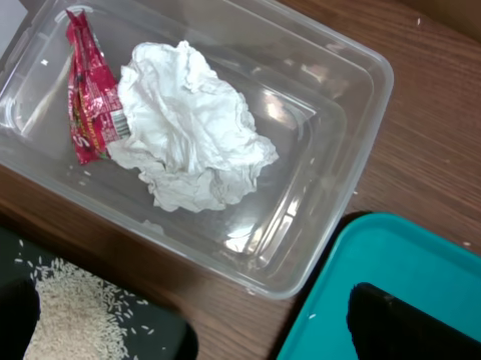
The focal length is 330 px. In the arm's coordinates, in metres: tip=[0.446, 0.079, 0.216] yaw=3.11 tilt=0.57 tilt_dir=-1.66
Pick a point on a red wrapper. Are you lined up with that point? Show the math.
Red wrapper: at (89, 90)
Spot straight below the gripper: (185, 243)
Offset right in the picture ≈ -0.089 m
Offset up in the picture ≈ 0.140 m
Picture right, in the arm's axes = (cos(yaw), sin(yaw)) = (cos(3.11), sin(3.11)) = (-1.000, 0.032)
Picture up, in the arm's axes = (-sin(yaw), cos(yaw)) = (-0.032, -1.000)
Move = offset right × picture right + offset up × picture up = -0.089 × (-1.000, 0.032) + 0.140 × (-0.032, -1.000) = (0.085, -0.143) m
New position = tip + move = (0.446, 0.079) + (0.085, -0.143) = (0.531, -0.064) m
Length of the move = √(0.085² + (-0.143)²) = 0.166 m
Lined up (within 0.02 m)? 0.166 ≥ 0.02, so no
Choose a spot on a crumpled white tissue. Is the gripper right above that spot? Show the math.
Crumpled white tissue: at (188, 130)
Spot straight below the gripper: (185, 243)
Offset right in the picture ≈ 0.002 m
Offset up in the picture ≈ 0.101 m
Picture right, in the arm's axes = (cos(yaw), sin(yaw)) = (cos(3.11), sin(3.11)) = (-1.000, 0.032)
Picture up, in the arm's axes = (-sin(yaw), cos(yaw)) = (-0.032, -1.000)
Move = offset right × picture right + offset up × picture up = 0.002 × (-1.000, 0.032) + 0.101 × (-0.032, -1.000) = (-0.005, -0.101) m
New position = tip + move = (0.446, 0.079) + (-0.005, -0.101) = (0.441, -0.022) m
Length of the move = √((-0.005)² + (-0.101)²) = 0.101 m
Lined up (within 0.02 m)? 0.101 ≥ 0.02, so no
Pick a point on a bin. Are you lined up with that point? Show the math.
Bin: at (325, 100)
Spot straight below the gripper: (185, 243)
Offset right in the picture ≈ 0.139 m
Offset up in the picture ≈ 0.141 m
Picture right, in the arm's axes = (cos(yaw), sin(yaw)) = (cos(3.11), sin(3.11)) = (-1.000, 0.032)
Picture up, in the arm's axes = (-sin(yaw), cos(yaw)) = (-0.032, -1.000)
Move = offset right × picture right + offset up × picture up = 0.139 × (-1.000, 0.032) + 0.141 × (-0.032, -1.000) = (-0.144, -0.137) m
New position = tip + move = (0.446, 0.079) + (-0.144, -0.137) = (0.302, -0.058) m
Length of the move = √((-0.144)² + (-0.137)²) = 0.199 m
Lined up (within 0.02 m)? 0.199 ≥ 0.02, so no
